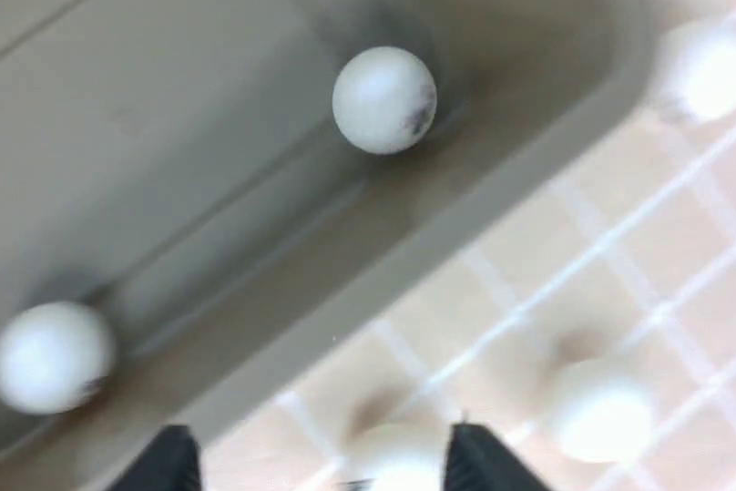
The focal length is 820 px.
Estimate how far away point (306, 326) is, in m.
0.240
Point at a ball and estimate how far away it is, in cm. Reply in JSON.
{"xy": [386, 87], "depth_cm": 30.3}
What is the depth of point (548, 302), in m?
0.340
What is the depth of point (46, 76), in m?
0.323
